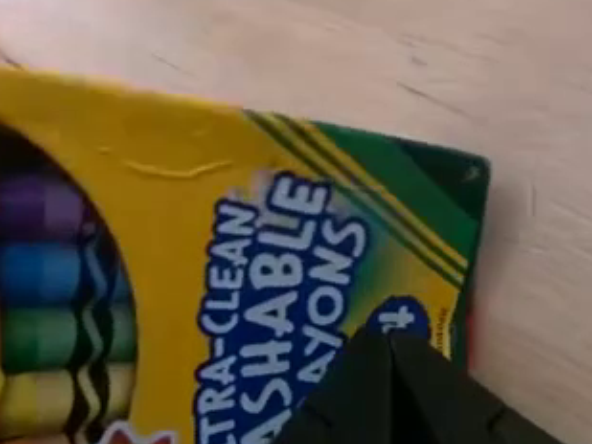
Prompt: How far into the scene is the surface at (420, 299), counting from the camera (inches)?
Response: Approximately 4.5 in.

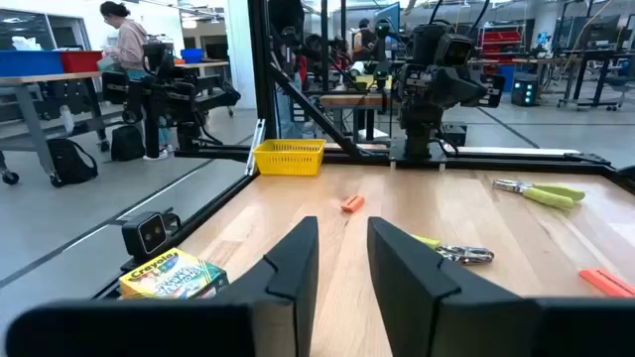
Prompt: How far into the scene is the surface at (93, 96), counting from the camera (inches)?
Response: Approximately 149.2 in.

